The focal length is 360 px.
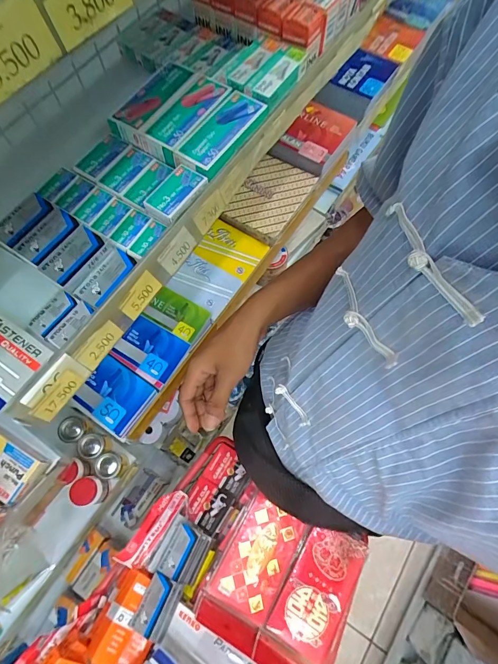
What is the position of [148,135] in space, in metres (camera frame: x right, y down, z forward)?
(-0.121, -0.237, 0.429)

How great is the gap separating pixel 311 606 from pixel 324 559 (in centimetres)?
6.4

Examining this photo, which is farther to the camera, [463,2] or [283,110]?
[283,110]

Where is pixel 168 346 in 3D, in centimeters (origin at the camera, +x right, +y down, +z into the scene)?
(-15.6, 2.8, 69.5)

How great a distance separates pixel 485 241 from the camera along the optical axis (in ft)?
0.610

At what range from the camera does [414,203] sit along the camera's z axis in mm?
217

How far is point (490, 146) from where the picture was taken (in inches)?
7.09

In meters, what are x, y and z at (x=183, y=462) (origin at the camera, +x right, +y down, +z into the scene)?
(-0.222, 0.442, 1.204)

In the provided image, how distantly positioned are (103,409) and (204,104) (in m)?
0.521

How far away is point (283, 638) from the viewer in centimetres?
51.2

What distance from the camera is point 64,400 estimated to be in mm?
356

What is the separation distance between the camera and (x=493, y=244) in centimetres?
18.4

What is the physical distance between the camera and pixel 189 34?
52.1 centimetres

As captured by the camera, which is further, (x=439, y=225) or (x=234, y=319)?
(x=234, y=319)

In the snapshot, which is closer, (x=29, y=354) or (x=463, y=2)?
(x=463, y=2)

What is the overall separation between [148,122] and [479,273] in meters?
0.415

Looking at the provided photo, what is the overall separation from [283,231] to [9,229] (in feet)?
1.783

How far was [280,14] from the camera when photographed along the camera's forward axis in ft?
1.527

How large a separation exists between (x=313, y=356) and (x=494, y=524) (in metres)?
0.170

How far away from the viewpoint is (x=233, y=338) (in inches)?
15.24

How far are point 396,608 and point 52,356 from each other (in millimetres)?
1440

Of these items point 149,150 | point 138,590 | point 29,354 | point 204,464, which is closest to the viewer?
point 29,354

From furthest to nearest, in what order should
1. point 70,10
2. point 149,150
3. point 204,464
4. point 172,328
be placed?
point 172,328, point 204,464, point 149,150, point 70,10
